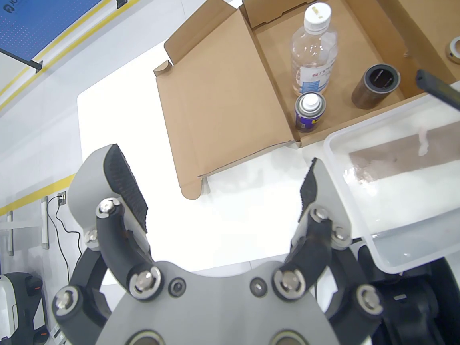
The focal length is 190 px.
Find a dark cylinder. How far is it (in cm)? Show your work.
Pixel: (381, 79)
Edge pixels: (363, 75), (385, 97)
Size in the image = sqrt((385 - 363)^2 + (97 - 75)^2) = 31 px
Physical size ≈ 4.8 cm
Distance from the camera = focal length * physical size / size in the image = 190 * 4.8 / 31 = 29.4 cm
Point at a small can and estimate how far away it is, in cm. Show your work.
Pixel: (310, 106)
Edge pixels: (295, 112), (323, 112)
Size in the image = 323 - 295 = 28 px
Physical size ≈ 4.1 cm
Distance from the camera = focal length * physical size / size in the image = 190 * 4.1 / 28 = 27.8 cm
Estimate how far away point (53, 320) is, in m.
1.529
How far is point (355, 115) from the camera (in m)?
0.350
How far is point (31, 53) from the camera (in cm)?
216.7
